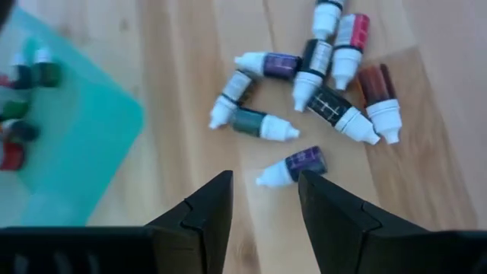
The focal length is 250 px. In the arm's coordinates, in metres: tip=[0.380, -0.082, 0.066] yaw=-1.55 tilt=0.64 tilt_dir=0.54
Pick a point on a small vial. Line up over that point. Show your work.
Small vial: at (279, 175)
Where the gripper would land: (291, 183)
Gap right in the picture ≈ -0.008 m
Gap up in the picture ≈ 0.005 m
Picture right, in the arm's axes = (cos(yaw), sin(yaw)) = (cos(-1.55), sin(-1.55)) = (0.021, -1.000)
Picture up, in the arm's axes = (-sin(yaw), cos(yaw)) = (1.000, 0.021)
Move = gap right × picture right + gap up × picture up = -0.008 × (0.021, -1.000) + 0.005 × (1.000, 0.021) = (0.005, 0.008) m
Target = tip + move = (0.380, -0.082) + (0.005, 0.008) = (0.385, -0.074) m
Length of the move = √(0.005² + 0.008²) = 0.009 m
Lined up already (within 0.02 m)? 0.009 < 0.02, so yes
